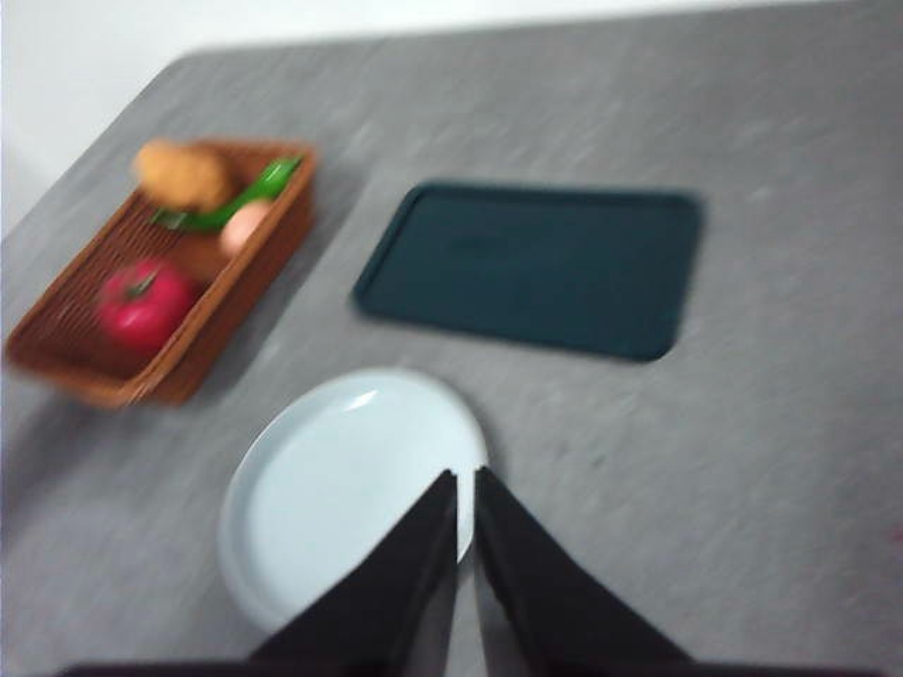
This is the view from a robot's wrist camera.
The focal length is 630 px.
At what distance from the camera does the white round plate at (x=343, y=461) appear? No need to be exact.
Measured from the camera, the white round plate is 451 millimetres away.

From the jaws, how far left or right is the white round plate? No need to be exact.
The TCP must translate sideways to align with the white round plate, by 85 millimetres to the left.

